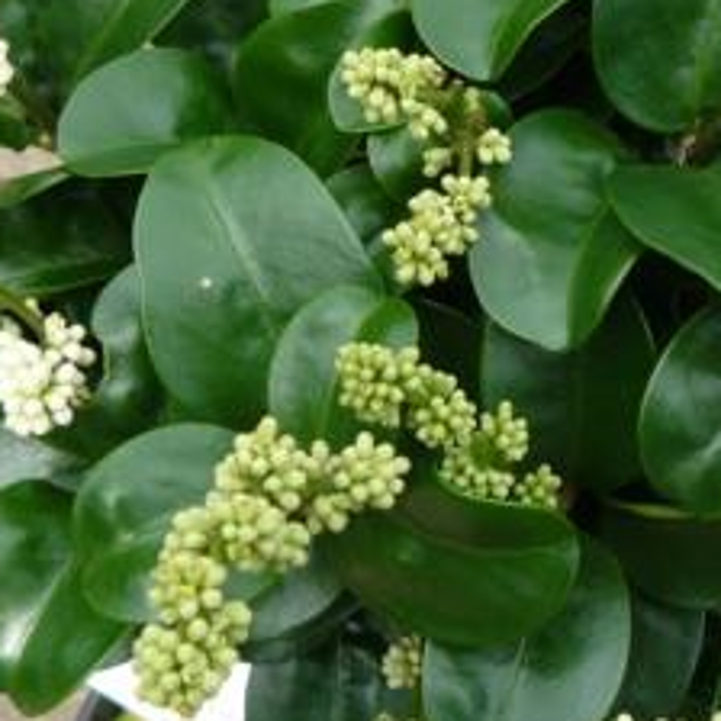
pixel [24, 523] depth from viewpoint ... 64 centimeters
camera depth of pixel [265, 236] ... 61 centimeters
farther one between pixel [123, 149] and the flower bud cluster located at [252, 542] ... pixel [123, 149]
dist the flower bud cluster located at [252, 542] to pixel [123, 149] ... 12 centimeters
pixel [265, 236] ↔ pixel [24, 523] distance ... 8 centimeters
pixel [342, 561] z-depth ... 60 centimeters
